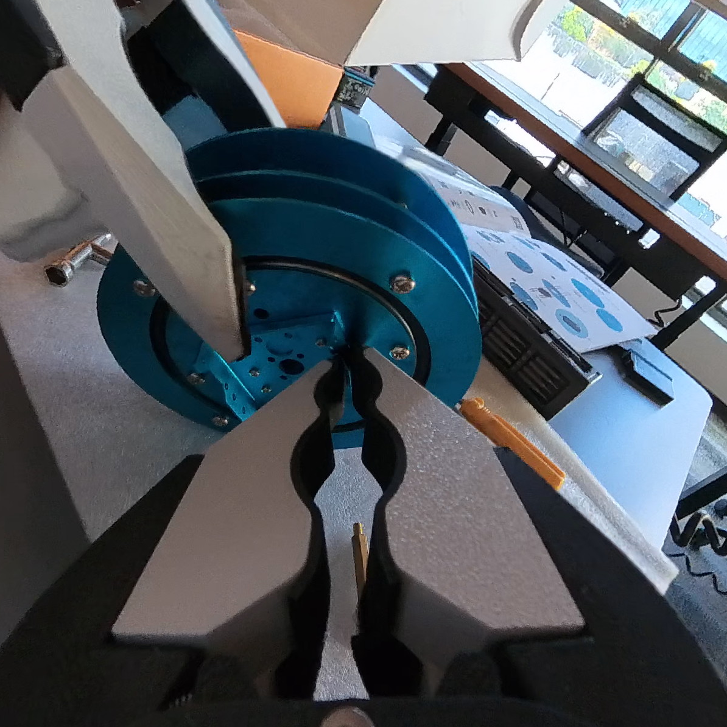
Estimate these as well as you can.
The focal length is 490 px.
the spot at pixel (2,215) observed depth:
4.6 in
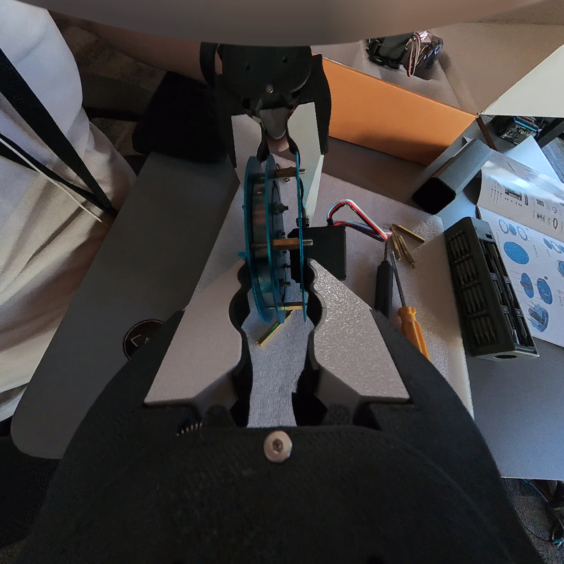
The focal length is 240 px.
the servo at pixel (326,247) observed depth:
6.7 in
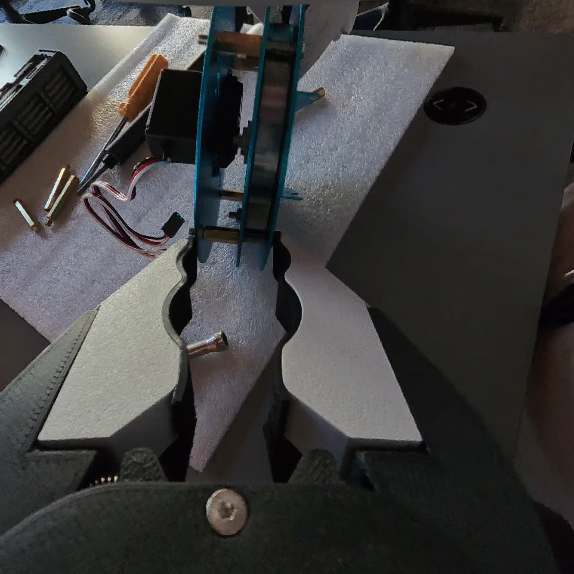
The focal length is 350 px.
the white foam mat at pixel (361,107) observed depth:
9.7 in
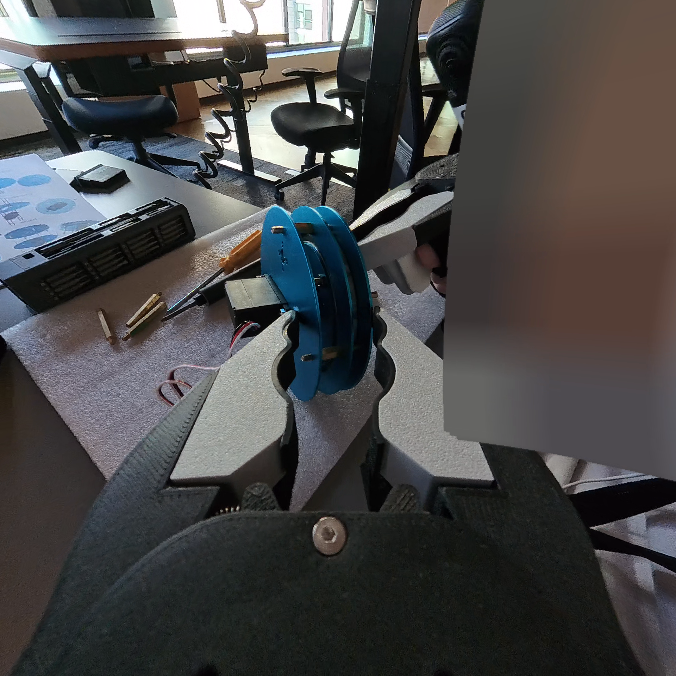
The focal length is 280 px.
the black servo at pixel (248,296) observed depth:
6.7 in
